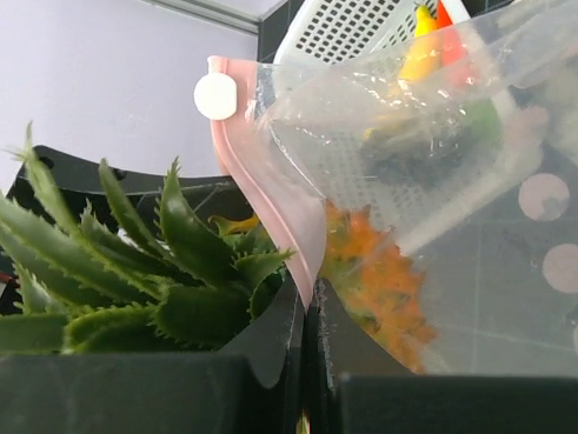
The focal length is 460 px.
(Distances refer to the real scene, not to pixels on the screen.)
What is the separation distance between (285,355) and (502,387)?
2.02 inches

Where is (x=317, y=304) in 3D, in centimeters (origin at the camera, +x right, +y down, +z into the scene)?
(0.7, 2.1, 11.2)

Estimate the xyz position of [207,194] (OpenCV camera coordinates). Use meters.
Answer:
(-0.035, -0.010, 0.201)

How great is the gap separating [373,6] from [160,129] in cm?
48.1

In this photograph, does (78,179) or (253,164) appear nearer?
(253,164)

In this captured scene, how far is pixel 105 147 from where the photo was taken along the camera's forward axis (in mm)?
835

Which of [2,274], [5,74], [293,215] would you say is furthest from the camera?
[5,74]

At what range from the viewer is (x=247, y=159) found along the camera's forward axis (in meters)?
0.148

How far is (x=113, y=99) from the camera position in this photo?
84.2 cm

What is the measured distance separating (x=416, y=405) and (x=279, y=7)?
3.032 feet

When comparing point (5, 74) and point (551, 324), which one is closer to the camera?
point (551, 324)

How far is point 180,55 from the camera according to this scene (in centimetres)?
90.2

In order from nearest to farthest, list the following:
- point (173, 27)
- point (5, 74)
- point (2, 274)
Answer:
point (2, 274), point (5, 74), point (173, 27)

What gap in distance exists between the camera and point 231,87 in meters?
0.152

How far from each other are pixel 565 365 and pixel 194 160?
762 mm

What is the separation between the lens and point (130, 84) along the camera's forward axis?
855 mm

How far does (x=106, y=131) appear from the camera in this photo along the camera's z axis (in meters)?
0.836

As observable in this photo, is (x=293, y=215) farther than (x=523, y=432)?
Yes

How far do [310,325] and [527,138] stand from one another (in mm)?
273

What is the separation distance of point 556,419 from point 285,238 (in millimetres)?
107

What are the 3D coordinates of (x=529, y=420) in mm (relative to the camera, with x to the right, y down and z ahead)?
(17, 14, 30)

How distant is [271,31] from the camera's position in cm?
88.3

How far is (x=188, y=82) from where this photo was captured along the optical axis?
0.910 m
